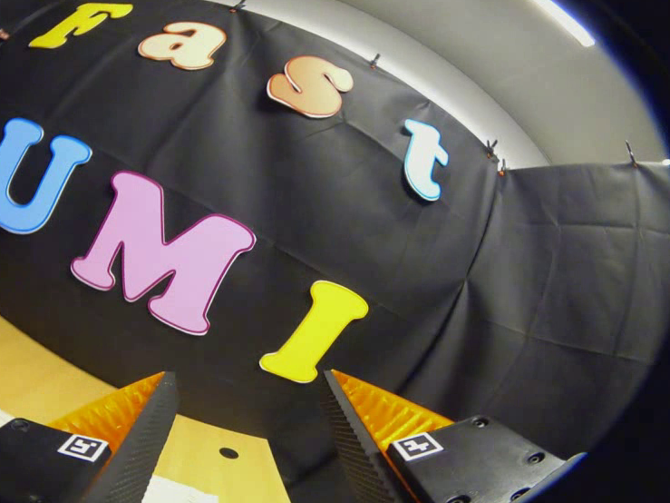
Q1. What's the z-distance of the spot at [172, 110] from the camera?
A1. The camera sees the spot at [172, 110] at a depth of 49.5 centimetres.

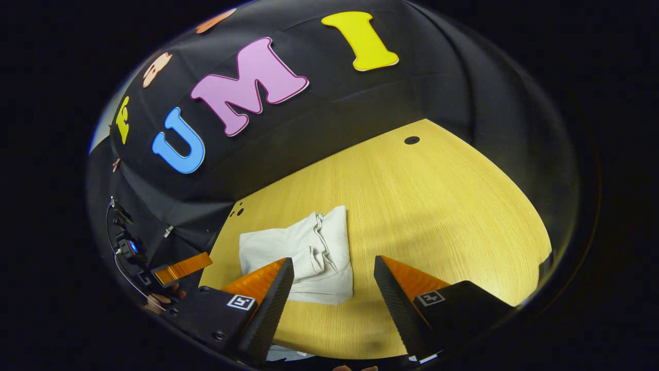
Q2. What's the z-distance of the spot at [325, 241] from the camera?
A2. The camera sees the spot at [325, 241] at a depth of 33.2 centimetres.

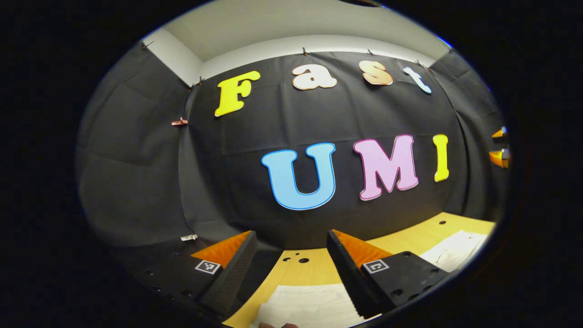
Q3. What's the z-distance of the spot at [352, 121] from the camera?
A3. The camera sees the spot at [352, 121] at a depth of 55.6 centimetres.

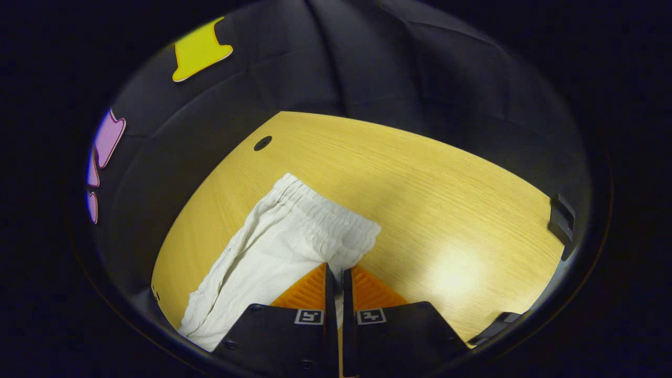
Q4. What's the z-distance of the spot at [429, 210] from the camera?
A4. The camera sees the spot at [429, 210] at a depth of 14.3 centimetres.

